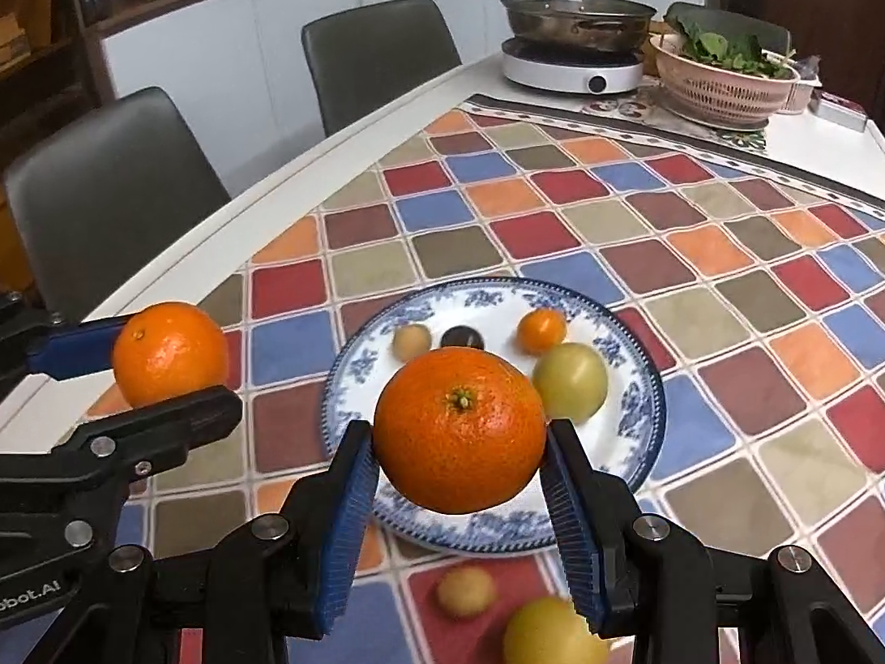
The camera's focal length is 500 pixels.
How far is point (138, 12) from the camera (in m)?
0.708
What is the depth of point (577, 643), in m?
0.166
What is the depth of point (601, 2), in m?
0.778
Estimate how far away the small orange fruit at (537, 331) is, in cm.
33.6
